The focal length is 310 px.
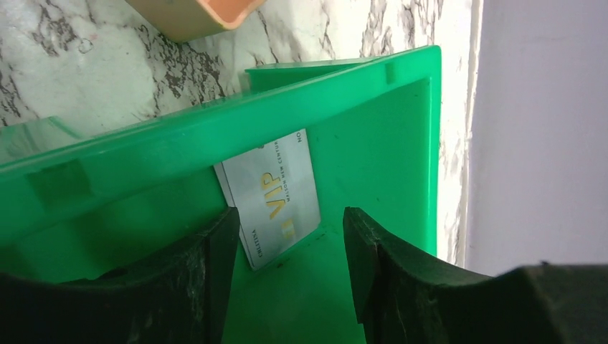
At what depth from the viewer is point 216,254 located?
0.107 meters

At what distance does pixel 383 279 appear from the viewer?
81 mm

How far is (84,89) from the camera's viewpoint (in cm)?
10.9

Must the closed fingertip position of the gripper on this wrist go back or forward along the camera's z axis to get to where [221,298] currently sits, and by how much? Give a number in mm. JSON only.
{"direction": "back", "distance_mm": 34}

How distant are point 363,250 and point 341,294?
6.9 centimetres

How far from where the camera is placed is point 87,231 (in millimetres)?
115

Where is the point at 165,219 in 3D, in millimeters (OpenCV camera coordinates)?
(-61, 20, 135)

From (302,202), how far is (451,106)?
0.734 feet

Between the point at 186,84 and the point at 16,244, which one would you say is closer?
the point at 16,244

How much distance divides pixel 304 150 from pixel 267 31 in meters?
0.065

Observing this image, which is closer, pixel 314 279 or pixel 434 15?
pixel 314 279

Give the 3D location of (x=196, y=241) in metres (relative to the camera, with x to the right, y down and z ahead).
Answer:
(-0.035, 0.021, 0.099)

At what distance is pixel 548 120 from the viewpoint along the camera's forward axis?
13.36 inches

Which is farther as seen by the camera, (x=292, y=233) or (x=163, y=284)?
(x=292, y=233)

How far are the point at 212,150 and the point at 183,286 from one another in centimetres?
3.9

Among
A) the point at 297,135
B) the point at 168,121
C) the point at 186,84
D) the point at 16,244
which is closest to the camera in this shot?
the point at 168,121

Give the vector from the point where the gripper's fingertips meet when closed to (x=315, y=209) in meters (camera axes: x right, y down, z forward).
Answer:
(0.012, 0.004, 0.047)

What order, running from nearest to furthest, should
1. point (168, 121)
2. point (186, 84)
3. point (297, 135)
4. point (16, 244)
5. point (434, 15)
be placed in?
point (168, 121)
point (16, 244)
point (186, 84)
point (297, 135)
point (434, 15)

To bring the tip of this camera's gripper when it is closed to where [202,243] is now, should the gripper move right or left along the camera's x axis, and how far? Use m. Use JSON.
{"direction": "left", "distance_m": 0.026}

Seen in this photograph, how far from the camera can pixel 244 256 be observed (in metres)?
0.168

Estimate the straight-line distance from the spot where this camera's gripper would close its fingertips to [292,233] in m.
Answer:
0.042

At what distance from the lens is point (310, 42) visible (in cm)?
17.6

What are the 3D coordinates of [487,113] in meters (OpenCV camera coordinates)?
(0.223, -0.075, 0.380)

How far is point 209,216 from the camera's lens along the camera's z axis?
149 mm

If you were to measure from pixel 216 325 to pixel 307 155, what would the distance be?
102mm

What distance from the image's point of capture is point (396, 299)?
0.070 metres

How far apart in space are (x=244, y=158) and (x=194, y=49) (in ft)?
0.173
